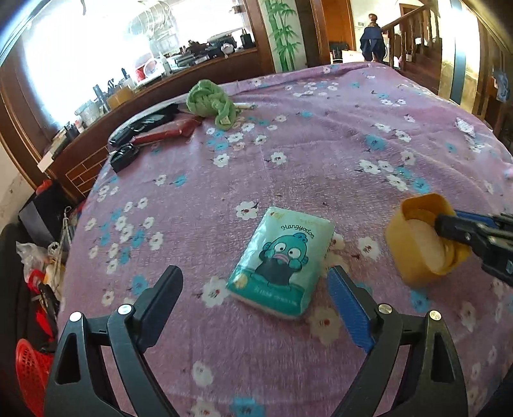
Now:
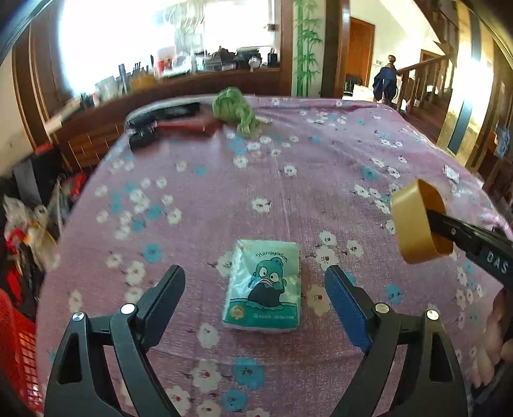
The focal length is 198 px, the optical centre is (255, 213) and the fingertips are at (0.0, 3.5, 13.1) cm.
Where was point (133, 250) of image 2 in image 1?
[123, 284]
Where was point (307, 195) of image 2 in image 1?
[302, 185]
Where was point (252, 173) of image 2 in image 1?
[235, 171]
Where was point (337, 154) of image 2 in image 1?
[333, 127]
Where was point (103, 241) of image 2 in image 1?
[97, 279]
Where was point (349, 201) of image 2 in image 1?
[355, 183]
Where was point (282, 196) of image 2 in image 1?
[271, 193]
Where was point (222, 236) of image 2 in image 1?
[205, 257]
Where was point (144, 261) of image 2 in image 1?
[132, 296]
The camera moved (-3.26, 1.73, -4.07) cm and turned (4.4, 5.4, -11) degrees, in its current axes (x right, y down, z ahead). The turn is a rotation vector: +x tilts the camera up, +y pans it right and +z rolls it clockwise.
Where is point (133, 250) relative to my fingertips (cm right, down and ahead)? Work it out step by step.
In image 1: (123, 284)
Lens distortion: too large to triangulate
Depth by eye ≈ 18.3 cm
Right of the camera ≈ -13.2 cm
Down from the camera ≈ 4.0 cm
Offset = (right, down, depth) − fingertips = (-13.2, 4.0, 18.3) − (0.0, 3.5, 13.1) = (-13.2, 0.5, 5.2) cm
If I closed now, would that point be between the fingertips? no
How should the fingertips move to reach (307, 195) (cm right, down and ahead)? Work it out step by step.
In image 1: (302, 185)
Lens distortion: small
Corrected for the turn = (302, 185) rotated by (-4.4, -5.4, 11) degrees = (285, 208)
Disparity in x = 285 − 307 = -22 px
Pixels from centre = 285 − 255 = 30 px
Depth = (focal length × move right − pixels from centre × move ahead) / disparity = (198 × (-3.26) − 30 × (-4.07)) / (-22) = (-645.48 − (-122.1)) / (-22) = -523.38 / (-22) = 23.8 cm
Right of the camera ≈ 6.5 cm
Down from the camera ≈ -2.3 cm
Offset = (right, down, depth) − fingertips = (6.5, -2.3, 23.8) − (0.0, 3.5, 13.1) = (6.5, -5.8, 10.7) cm
If I closed now, would that point be between the fingertips? no
